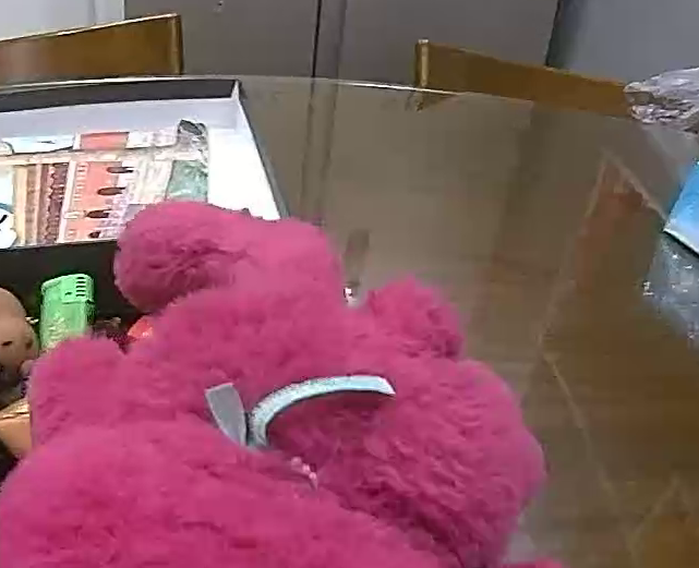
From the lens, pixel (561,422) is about 29.0 centimetres away.
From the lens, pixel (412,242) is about 39.0 centimetres away.
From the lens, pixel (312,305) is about 12.2 centimetres away.
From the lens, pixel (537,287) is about 37.3 centimetres away.
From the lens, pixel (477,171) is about 48.3 centimetres away.
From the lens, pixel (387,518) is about 9.8 centimetres away.
